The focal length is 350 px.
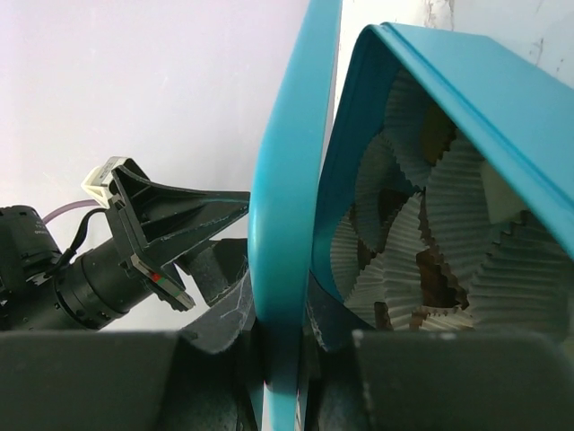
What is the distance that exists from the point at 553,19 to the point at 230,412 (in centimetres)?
17.4

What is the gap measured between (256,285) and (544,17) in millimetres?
157

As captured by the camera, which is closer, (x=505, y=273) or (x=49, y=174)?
(x=505, y=273)

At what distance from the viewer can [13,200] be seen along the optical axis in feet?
1.491

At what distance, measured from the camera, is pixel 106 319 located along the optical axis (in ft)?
0.879

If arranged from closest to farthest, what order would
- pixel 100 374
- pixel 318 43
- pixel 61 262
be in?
1. pixel 100 374
2. pixel 318 43
3. pixel 61 262

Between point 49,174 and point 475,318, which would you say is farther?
point 49,174

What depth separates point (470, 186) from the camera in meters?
0.150

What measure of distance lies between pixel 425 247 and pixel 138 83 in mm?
424

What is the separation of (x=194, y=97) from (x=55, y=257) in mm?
276

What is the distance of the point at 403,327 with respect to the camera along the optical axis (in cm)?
18.7

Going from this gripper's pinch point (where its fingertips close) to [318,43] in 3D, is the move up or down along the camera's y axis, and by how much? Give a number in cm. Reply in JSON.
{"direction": "up", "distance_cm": 7.1}

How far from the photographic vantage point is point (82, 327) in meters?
0.261

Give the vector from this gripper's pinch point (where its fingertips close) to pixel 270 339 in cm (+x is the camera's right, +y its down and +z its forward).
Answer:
(-0.2, 0.9, -6.6)

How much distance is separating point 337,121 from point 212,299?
6.85 inches

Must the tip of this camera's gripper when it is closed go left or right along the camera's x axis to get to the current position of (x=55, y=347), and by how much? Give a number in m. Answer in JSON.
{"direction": "left", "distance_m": 0.020}

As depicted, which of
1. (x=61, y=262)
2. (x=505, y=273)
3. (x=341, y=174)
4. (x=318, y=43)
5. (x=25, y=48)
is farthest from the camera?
(x=25, y=48)

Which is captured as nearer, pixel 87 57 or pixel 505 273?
pixel 505 273

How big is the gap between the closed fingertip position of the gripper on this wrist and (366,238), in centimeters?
10.4

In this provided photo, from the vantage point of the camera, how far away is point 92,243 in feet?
1.561

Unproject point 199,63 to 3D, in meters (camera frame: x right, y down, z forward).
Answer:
(-0.114, -0.203, 0.463)

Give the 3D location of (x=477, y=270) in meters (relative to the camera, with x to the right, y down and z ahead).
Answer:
(0.074, 0.021, 0.133)

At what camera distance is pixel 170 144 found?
1.553ft

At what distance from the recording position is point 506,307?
0.121m

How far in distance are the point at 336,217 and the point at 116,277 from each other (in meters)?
0.172

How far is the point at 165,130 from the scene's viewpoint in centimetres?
47.0

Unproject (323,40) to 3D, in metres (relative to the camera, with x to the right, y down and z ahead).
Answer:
(0.011, -0.052, 0.104)
